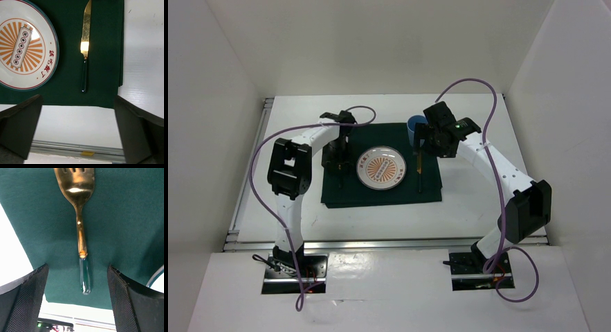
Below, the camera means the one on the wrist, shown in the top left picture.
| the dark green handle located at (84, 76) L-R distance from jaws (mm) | 9 right |
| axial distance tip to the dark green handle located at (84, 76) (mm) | 124 |
